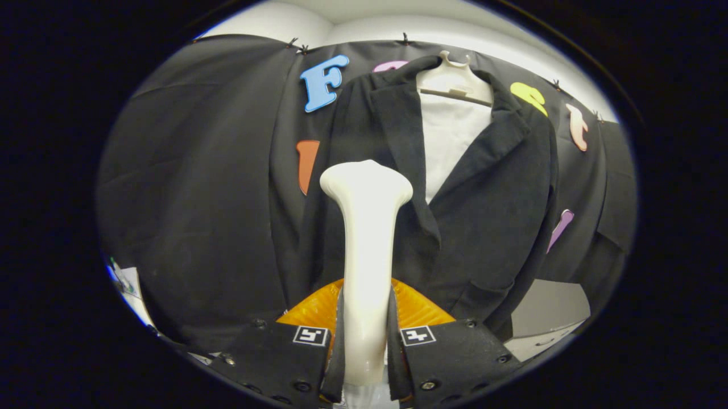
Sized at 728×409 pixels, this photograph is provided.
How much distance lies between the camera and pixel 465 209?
22.5 cm

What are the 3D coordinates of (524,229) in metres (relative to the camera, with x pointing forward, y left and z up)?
(0.198, -0.234, -0.038)

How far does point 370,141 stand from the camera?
0.788ft

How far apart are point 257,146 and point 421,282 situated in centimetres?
83.0

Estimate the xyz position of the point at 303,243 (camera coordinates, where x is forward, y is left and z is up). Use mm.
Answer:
(333, 127, -81)

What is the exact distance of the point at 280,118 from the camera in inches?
27.33

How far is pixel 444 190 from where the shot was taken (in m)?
0.229

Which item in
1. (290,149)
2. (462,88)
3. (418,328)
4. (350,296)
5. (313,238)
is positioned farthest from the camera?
(290,149)

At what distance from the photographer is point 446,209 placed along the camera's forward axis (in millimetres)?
235

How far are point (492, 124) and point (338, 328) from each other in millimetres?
293

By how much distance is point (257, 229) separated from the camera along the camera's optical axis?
2.550ft

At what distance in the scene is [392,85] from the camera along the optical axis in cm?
20.9

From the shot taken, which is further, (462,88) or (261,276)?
(261,276)

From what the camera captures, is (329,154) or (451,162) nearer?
(451,162)

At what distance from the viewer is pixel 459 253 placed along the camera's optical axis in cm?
23.2

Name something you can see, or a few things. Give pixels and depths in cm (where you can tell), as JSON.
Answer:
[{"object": "black jacket", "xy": [489, 216], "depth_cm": 21.4}, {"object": "white garment steamer", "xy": [367, 238], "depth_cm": 12.3}, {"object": "white hanger", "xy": [455, 79]}]

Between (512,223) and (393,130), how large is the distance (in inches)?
8.89

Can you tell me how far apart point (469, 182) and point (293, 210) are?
726 millimetres
